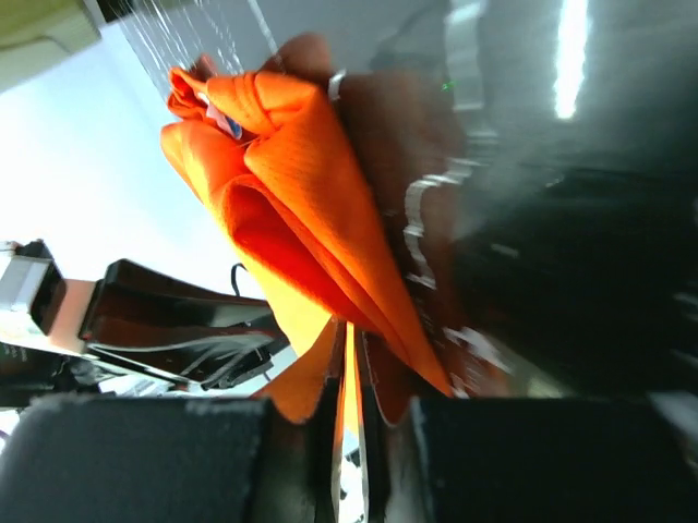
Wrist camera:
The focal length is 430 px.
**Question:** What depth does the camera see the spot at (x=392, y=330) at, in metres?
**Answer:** It's about 0.121 m away.

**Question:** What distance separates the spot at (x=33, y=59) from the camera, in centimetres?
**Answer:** 37.4 cm, roughly.

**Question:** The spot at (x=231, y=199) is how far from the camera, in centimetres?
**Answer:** Around 12.9 cm.

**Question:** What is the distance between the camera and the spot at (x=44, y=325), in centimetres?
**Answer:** Close to 28.9 cm.

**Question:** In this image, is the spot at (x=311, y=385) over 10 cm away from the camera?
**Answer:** No.

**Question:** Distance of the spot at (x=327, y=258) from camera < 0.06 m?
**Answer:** No.

